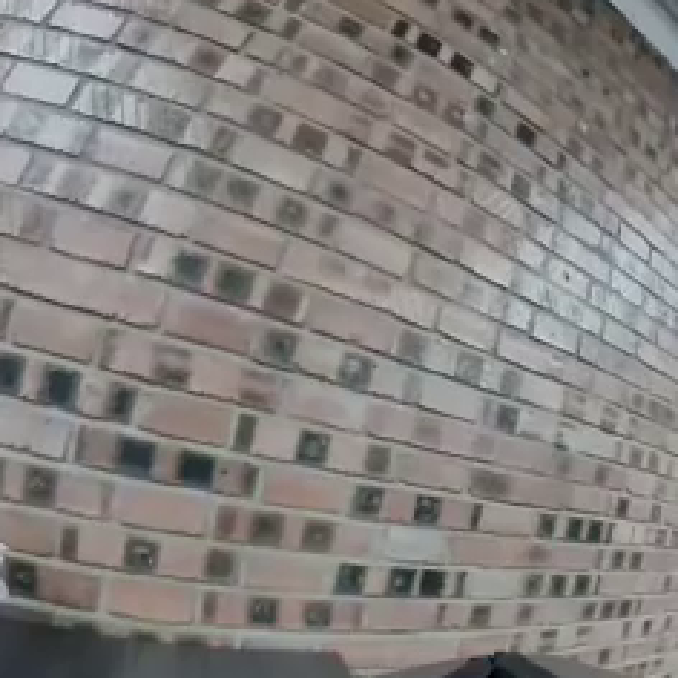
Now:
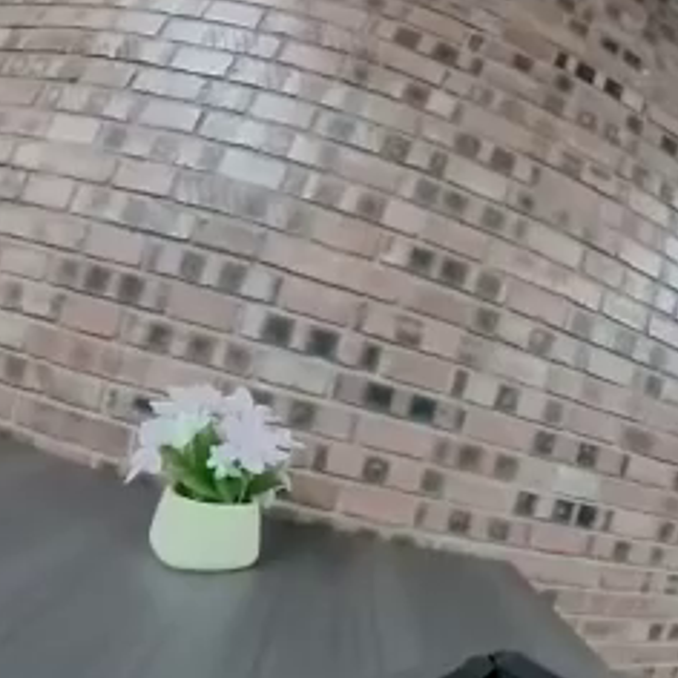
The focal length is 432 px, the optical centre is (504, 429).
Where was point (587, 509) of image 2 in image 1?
[432, 574]
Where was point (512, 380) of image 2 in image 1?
[319, 423]
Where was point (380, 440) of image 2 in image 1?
[143, 515]
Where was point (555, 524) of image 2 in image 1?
[393, 598]
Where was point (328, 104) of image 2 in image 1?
[95, 74]
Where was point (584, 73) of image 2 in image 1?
[427, 45]
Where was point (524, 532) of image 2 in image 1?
[351, 614]
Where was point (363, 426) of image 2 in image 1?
[119, 497]
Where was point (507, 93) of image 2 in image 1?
[325, 60]
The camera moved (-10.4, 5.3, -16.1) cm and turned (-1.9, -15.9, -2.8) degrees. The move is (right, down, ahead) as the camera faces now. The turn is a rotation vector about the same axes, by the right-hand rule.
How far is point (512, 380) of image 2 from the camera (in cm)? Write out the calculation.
In image 1: (319, 423)
Lens distortion: too large to triangulate
Estimated depth ~ 78.1 cm
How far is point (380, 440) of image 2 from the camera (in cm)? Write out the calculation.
In image 1: (143, 515)
Lens distortion: too large to triangulate
Estimated depth ~ 71.2 cm
